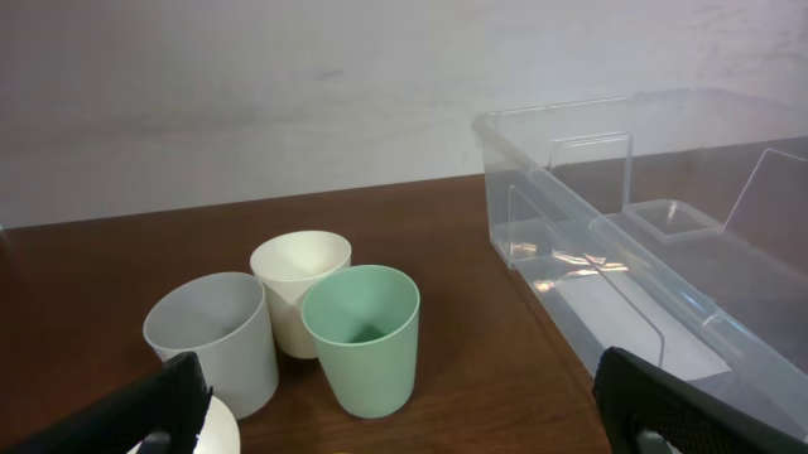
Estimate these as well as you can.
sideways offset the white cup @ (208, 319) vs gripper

14.6 cm to the left.

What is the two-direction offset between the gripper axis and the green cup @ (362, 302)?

3.0 cm to the left, then 11.2 cm down.

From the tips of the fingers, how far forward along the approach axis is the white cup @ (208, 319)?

Roughly 17.2 cm.

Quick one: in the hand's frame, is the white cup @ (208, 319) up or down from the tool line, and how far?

12.3 cm down.

